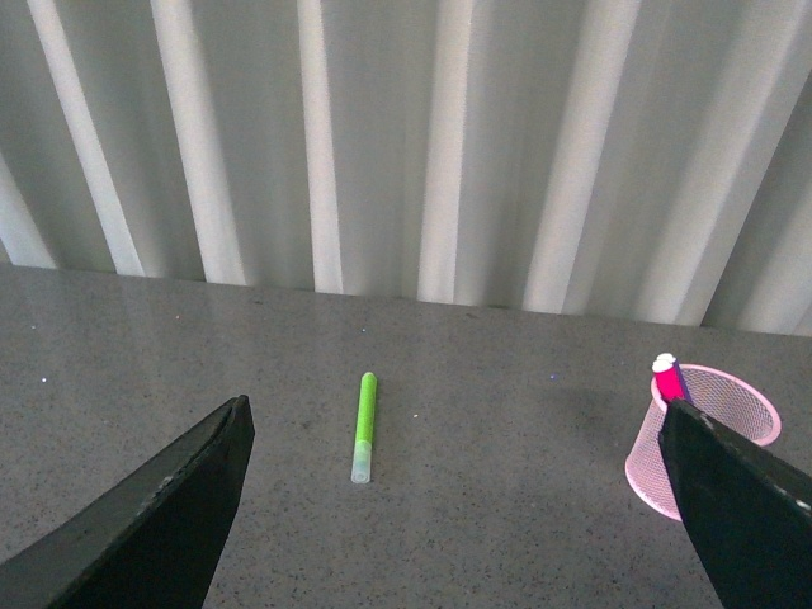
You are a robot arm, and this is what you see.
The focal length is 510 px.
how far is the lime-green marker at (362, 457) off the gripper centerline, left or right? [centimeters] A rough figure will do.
For the lime-green marker at (362, 457): 5 centimeters to the left.

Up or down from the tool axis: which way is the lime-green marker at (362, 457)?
In the gripper's frame, pointing straight at the lime-green marker at (362, 457) requires the gripper to move down.

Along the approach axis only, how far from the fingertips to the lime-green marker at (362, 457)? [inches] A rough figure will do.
About 10 inches.

